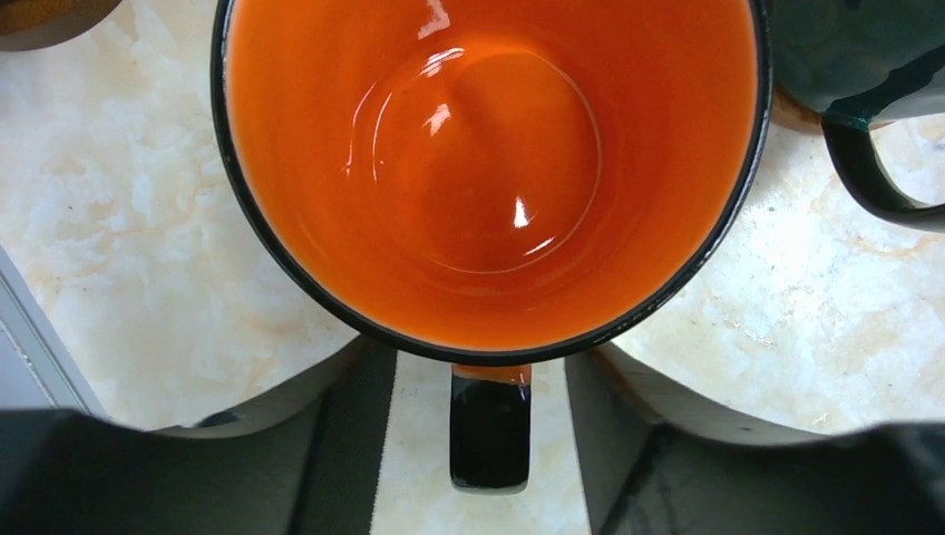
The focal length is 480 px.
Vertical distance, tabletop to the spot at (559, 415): 0.0 inches
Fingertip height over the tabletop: 0.9 inches
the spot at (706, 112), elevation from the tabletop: 3.0 inches
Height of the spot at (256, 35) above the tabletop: 3.3 inches
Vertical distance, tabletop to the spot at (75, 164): 0.0 inches
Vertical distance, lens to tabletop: 6.7 inches
